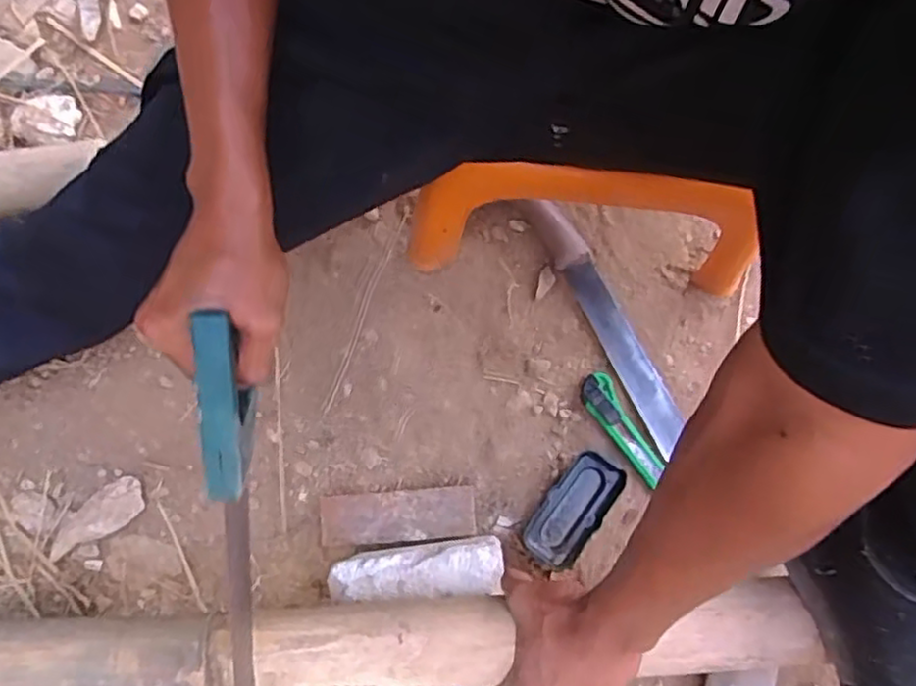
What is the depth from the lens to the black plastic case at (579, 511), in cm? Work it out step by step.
Edge pixels: (608, 461), (535, 563)
Actual span across the view ≈ 11.4 cm
Apparent span = √((608 - 535)² + (563 - 461)²) = 125 px
Focal length ≈ 690 px
Depth = focal length · actual span / apparent span = 690 · 11.4 / 125 = 62.9 cm
